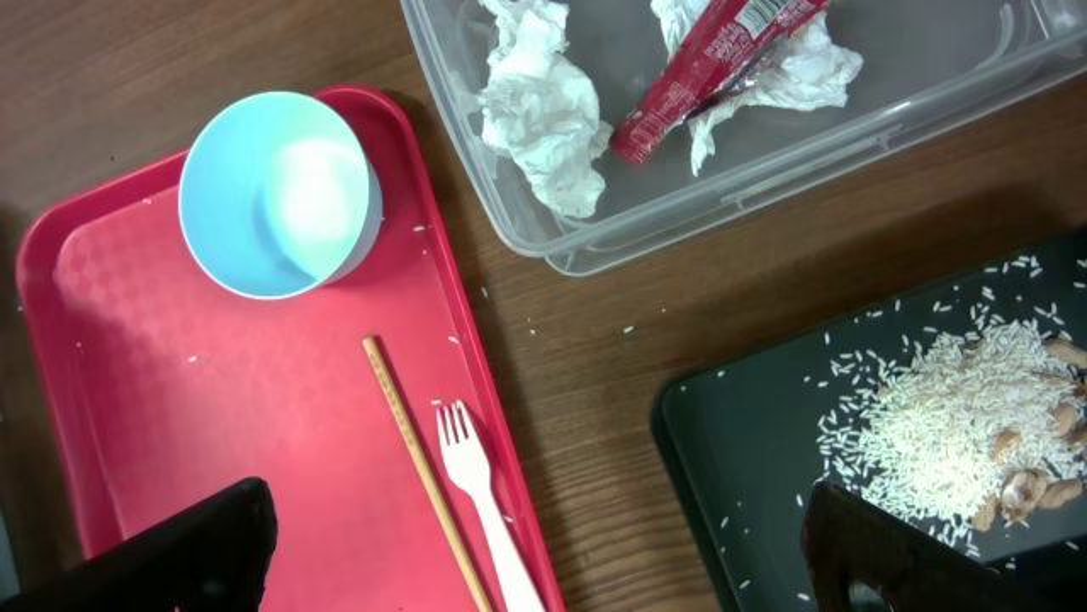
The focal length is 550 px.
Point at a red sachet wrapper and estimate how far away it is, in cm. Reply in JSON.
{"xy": [722, 50], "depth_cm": 29.1}
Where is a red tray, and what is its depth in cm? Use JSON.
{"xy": [202, 424], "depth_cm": 36.4}
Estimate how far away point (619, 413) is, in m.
0.33
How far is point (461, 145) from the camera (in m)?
0.26
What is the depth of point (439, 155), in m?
0.35
